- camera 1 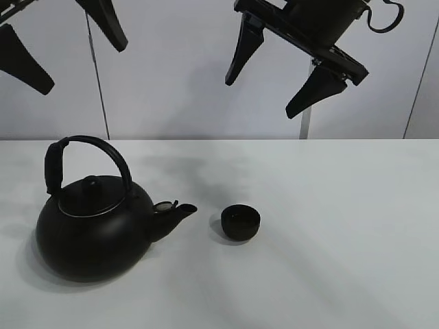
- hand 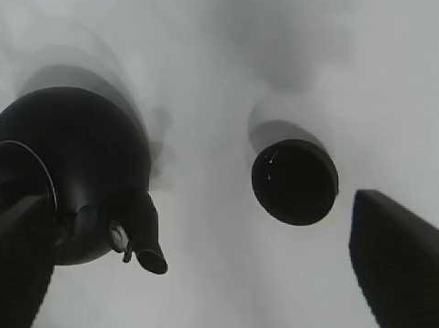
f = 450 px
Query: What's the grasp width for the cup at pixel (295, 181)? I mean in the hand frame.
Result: 2.3 in
